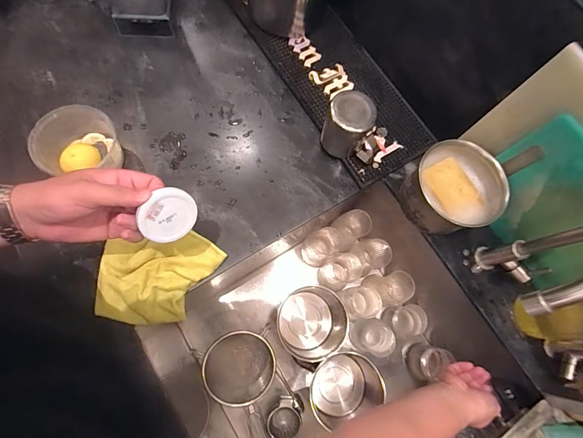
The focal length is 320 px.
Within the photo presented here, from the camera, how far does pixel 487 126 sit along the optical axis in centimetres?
49.8

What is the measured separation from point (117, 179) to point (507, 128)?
1.731 ft

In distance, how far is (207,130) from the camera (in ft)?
1.879

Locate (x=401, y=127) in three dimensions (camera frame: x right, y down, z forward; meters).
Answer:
(0.206, -0.171, 0.607)

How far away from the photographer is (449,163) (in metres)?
0.525

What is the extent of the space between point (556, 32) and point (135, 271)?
604mm

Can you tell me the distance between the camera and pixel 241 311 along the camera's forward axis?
0.790m

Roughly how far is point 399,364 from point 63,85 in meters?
0.924

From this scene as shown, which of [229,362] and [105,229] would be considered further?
[229,362]

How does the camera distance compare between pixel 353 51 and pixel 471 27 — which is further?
pixel 353 51

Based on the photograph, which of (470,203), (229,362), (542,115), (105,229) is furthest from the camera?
(229,362)

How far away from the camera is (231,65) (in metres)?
0.612

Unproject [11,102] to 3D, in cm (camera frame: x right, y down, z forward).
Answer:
(-46.9, -19.6, 54.1)

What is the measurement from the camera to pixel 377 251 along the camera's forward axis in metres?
0.728

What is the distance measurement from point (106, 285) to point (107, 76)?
1.240ft

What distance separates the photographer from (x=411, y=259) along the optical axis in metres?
0.775

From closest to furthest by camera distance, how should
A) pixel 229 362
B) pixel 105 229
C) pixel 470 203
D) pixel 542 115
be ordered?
1. pixel 105 229
2. pixel 542 115
3. pixel 470 203
4. pixel 229 362

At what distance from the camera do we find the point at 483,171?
0.495 metres

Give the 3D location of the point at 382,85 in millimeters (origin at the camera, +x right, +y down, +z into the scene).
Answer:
(178, -260, 632)

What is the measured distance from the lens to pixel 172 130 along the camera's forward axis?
0.560 m

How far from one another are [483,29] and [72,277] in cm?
68.5

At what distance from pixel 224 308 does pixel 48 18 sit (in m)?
0.674

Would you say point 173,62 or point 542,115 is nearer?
point 542,115
